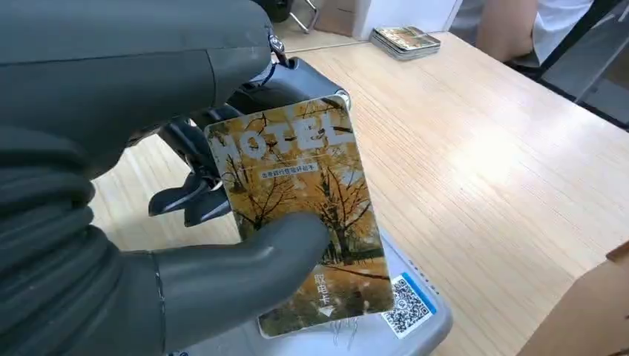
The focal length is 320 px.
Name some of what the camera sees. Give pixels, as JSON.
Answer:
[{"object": "hotel card", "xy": [298, 192]}]

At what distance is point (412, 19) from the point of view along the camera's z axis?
453mm
